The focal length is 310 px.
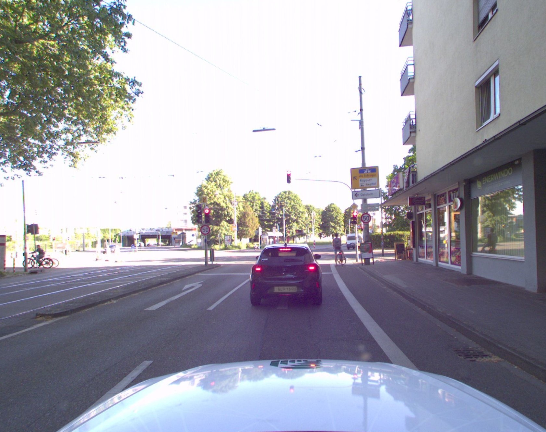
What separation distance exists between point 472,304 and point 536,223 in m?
2.59

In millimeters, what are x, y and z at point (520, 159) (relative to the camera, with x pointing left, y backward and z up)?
(-5938, -7301, 1323)

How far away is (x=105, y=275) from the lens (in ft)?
51.9

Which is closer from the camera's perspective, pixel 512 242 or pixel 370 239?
pixel 512 242

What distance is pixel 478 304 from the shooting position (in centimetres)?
590

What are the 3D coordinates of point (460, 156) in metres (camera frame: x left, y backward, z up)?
(-4.45, -7.31, 1.37)

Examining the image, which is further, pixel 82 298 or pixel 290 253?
pixel 82 298

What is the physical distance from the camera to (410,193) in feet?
44.5

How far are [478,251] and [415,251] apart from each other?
645 centimetres

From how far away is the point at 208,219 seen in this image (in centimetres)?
6219

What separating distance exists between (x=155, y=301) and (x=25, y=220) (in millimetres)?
17510

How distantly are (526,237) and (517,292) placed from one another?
134 centimetres

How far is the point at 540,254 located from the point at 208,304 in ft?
25.2

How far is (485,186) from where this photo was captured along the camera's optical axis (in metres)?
9.14

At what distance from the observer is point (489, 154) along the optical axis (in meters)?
7.20

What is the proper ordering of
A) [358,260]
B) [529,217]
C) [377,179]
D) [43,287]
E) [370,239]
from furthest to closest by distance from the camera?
[370,239], [358,260], [377,179], [43,287], [529,217]

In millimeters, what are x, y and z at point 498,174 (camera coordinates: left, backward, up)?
(-6254, -8451, 1117)

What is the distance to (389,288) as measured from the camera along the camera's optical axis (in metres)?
9.24

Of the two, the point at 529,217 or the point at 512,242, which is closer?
the point at 529,217

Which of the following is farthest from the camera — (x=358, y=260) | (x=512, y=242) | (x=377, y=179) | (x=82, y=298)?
(x=358, y=260)

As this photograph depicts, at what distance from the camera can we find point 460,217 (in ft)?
34.5

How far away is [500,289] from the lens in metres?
7.04

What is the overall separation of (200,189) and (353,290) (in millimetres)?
53035
